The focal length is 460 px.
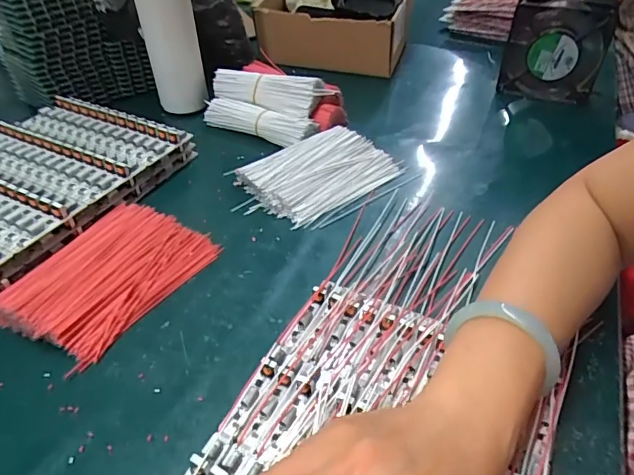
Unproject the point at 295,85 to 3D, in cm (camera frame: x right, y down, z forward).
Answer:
(-2.6, -18.4, 56.1)

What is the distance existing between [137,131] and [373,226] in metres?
0.282

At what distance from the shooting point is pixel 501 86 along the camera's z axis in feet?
2.161

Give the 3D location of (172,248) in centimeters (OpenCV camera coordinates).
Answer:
(-12.8, 1.0, 41.4)

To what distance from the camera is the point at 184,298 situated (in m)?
0.383

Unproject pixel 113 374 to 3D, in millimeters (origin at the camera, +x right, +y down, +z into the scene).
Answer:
(-144, 97, 332)

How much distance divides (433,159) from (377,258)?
181mm

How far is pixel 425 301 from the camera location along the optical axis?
0.373 m

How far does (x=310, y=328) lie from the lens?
0.352 meters

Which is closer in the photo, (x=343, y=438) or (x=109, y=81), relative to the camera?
(x=343, y=438)

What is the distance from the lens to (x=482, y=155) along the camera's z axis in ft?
1.824

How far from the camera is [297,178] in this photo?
482mm

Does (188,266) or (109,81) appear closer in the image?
(188,266)

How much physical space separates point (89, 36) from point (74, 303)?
37.2cm

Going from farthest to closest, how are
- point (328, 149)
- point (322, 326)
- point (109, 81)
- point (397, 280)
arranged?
1. point (109, 81)
2. point (328, 149)
3. point (397, 280)
4. point (322, 326)

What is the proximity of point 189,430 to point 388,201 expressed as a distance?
0.947 ft

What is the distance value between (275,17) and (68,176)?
1.229ft

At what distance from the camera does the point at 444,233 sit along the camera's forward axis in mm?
440

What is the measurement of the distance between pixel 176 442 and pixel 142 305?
0.121m

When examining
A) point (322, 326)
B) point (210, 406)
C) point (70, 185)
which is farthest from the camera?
point (70, 185)

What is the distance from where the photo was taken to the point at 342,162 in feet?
1.675

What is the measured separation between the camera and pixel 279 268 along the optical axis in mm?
410

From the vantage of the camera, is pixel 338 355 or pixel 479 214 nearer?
pixel 338 355
